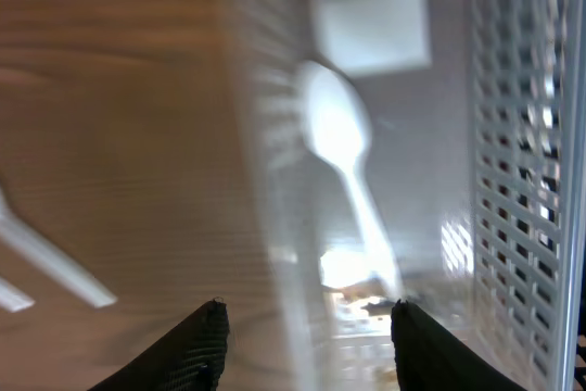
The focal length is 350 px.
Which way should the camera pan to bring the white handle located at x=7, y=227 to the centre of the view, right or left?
left
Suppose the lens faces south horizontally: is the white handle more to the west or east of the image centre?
east
